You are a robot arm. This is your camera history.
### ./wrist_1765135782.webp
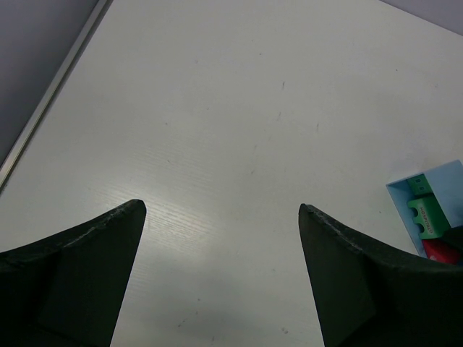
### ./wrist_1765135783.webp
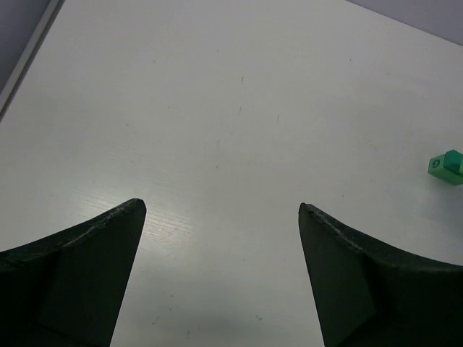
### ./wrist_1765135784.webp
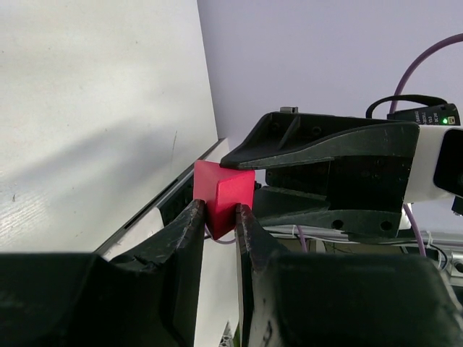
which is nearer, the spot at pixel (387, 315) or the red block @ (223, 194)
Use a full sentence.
Of the spot at pixel (387, 315) and the red block @ (223, 194), the shallower in depth is the spot at pixel (387, 315).

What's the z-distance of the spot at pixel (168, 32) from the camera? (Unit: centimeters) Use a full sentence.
The spot at pixel (168, 32) has a depth from the camera of 53.7cm.

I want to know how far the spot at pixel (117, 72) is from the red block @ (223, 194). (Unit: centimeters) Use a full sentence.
As the crow flies, the spot at pixel (117, 72) to the red block @ (223, 194) is 35.1cm.

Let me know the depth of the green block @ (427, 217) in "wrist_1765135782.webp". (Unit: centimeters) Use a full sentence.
The z-distance from the camera to the green block @ (427, 217) in "wrist_1765135782.webp" is 40.0cm.

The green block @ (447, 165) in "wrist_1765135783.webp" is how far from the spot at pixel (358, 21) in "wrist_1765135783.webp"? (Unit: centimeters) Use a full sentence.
The segment joining the spot at pixel (358, 21) in "wrist_1765135783.webp" and the green block @ (447, 165) in "wrist_1765135783.webp" has a length of 32.5cm.

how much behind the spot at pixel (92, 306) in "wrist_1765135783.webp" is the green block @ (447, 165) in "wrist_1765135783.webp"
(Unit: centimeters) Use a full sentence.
With the spot at pixel (92, 306) in "wrist_1765135783.webp" set to zero depth, the green block @ (447, 165) in "wrist_1765135783.webp" sits at 37.4cm.

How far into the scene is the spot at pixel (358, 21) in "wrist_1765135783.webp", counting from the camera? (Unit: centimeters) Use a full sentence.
The z-distance from the camera to the spot at pixel (358, 21) in "wrist_1765135783.webp" is 56.3cm.

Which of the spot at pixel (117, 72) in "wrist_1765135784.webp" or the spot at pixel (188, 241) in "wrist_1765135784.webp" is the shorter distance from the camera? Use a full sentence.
For the spot at pixel (117, 72) in "wrist_1765135784.webp" versus the spot at pixel (188, 241) in "wrist_1765135784.webp", closer to the camera is the spot at pixel (188, 241) in "wrist_1765135784.webp".

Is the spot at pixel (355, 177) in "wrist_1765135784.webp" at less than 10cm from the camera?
No

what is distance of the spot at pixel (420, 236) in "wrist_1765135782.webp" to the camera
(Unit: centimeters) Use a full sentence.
The camera is separated from the spot at pixel (420, 236) in "wrist_1765135782.webp" by 41.9cm.

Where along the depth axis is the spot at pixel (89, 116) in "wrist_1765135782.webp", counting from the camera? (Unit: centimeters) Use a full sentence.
From the look of it, the spot at pixel (89, 116) in "wrist_1765135782.webp" is 38.3cm from the camera.

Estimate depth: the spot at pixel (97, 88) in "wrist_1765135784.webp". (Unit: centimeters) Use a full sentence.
The distance from the camera to the spot at pixel (97, 88) in "wrist_1765135784.webp" is 36.8cm.

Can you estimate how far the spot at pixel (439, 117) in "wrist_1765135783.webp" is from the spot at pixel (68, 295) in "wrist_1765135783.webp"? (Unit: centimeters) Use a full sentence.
distance from the spot at pixel (68, 295) in "wrist_1765135783.webp" to the spot at pixel (439, 117) in "wrist_1765135783.webp" is roughly 66.2cm

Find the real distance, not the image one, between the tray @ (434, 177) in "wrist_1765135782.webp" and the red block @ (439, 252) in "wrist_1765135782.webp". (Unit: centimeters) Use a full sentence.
distance from the tray @ (434, 177) in "wrist_1765135782.webp" to the red block @ (439, 252) in "wrist_1765135782.webp" is roughly 11.8cm

